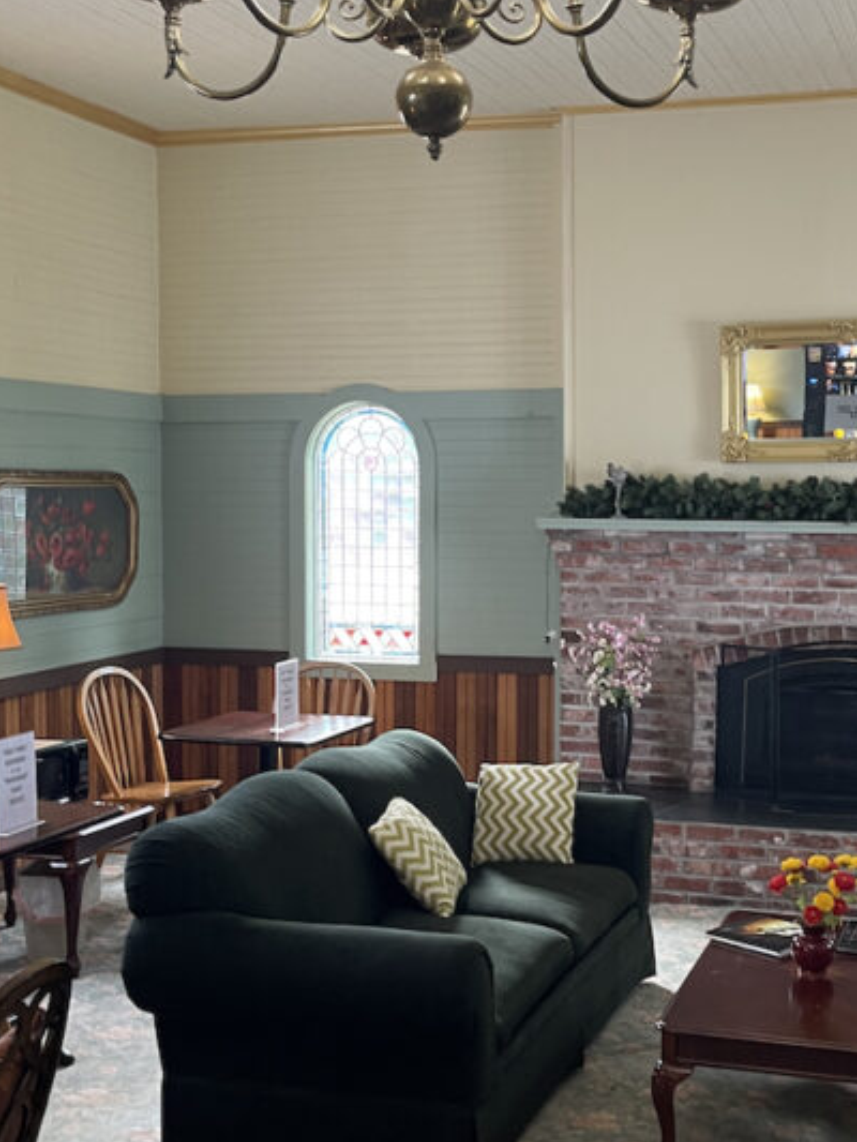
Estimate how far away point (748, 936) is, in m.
5.164
